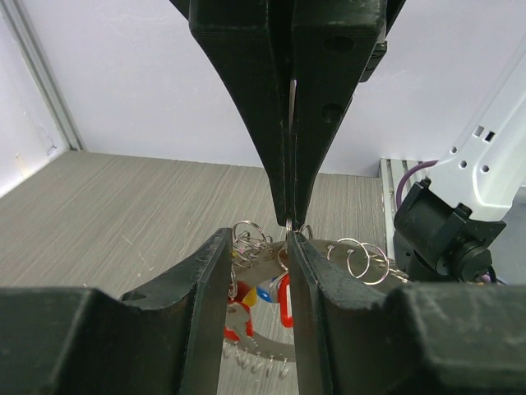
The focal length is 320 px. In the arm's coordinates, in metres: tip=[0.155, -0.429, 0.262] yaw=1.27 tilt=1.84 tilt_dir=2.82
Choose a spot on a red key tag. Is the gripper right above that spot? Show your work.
Red key tag: at (283, 292)
Where the gripper would land: (258, 235)
Gap right in the picture ≈ 0.010 m
Gap up in the picture ≈ 0.005 m (measured parallel to the ground, though from here the point appears below the landing spot)
Picture right, in the arm's axes = (cos(yaw), sin(yaw)) = (cos(1.27), sin(1.27)) = (0.296, 0.955)
Picture up, in the arm's axes = (-sin(yaw), cos(yaw)) = (-0.955, 0.296)
Move = gap right × picture right + gap up × picture up = 0.010 × (0.296, 0.955) + 0.005 × (-0.955, 0.296) = (-0.002, 0.011) m
New position = tip + move = (0.155, -0.429) + (-0.002, 0.011) = (0.153, -0.418) m
Length of the move = √((-0.002)² + 0.011²) = 0.011 m
Lined up (within 0.02 m)? 0.011 < 0.02, so yes
